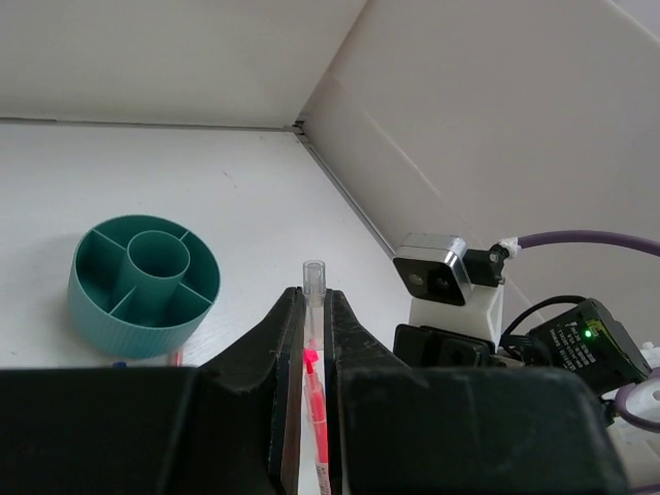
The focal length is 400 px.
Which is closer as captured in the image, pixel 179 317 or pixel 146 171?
pixel 179 317

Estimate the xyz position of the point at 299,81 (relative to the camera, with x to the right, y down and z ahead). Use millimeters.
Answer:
(-73, -371, 871)

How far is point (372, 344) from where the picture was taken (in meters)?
0.091

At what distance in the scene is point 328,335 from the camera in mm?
98

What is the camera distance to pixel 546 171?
2.260 ft

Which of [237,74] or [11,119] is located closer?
[11,119]

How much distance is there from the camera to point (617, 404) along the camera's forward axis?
31.6cm

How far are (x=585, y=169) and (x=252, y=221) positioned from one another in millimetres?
557

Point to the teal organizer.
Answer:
[139,322]

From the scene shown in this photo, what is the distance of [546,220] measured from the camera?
70.8 cm

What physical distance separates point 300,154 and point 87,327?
62.3 centimetres

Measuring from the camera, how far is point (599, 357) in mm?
248

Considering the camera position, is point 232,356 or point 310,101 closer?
point 232,356

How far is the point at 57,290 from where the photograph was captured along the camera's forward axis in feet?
1.471

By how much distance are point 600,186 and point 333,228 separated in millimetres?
465

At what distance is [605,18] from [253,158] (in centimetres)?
62.4

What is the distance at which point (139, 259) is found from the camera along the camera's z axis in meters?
0.430

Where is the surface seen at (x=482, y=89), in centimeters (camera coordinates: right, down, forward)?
(26.8, -29.5, 72.1)
